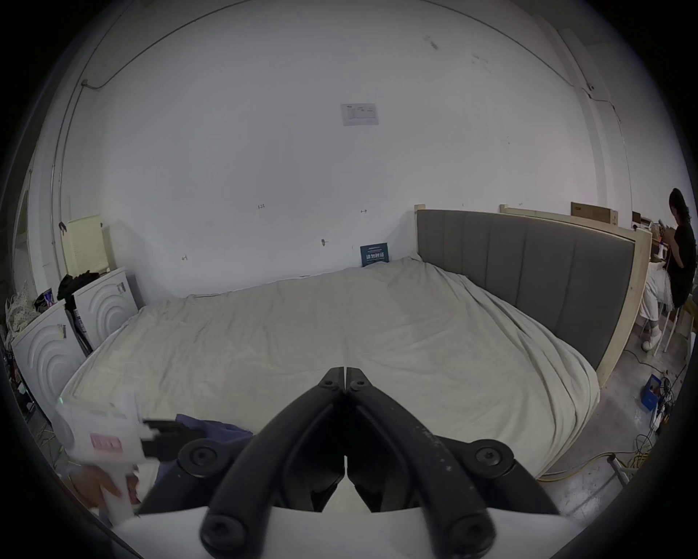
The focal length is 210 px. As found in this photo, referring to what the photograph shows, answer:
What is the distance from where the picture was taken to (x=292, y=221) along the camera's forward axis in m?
1.17

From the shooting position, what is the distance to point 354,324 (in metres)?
0.64

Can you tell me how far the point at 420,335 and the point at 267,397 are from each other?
1.372 ft

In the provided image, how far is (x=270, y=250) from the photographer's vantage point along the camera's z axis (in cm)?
120.2

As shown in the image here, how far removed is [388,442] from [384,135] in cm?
141.8

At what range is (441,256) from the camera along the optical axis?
939 millimetres

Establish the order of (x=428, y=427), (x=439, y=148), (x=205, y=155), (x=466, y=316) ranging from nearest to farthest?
(x=428, y=427), (x=466, y=316), (x=205, y=155), (x=439, y=148)

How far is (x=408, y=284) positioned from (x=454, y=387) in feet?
1.76

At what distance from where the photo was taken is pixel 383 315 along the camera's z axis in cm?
66.1

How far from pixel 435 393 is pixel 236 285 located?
1.28m

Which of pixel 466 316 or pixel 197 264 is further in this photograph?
pixel 197 264

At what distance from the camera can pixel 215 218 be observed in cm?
108.4

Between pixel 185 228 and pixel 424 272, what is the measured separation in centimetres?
147.9

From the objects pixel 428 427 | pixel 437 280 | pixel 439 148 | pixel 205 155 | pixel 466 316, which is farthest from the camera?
pixel 439 148

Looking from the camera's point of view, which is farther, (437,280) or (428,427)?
(437,280)

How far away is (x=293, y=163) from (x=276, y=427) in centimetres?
128.4

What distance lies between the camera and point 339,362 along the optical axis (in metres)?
0.49

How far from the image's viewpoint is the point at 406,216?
125.7 cm

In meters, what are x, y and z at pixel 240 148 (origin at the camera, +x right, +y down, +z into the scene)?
(-0.660, -0.797, 0.975)

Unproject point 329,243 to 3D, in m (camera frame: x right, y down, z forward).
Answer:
(-0.120, -0.223, 1.243)

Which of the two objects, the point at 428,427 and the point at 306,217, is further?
the point at 306,217

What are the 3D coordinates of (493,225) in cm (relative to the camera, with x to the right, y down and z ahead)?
(47.4, -18.0, 55.9)

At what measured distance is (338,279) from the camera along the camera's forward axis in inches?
42.16
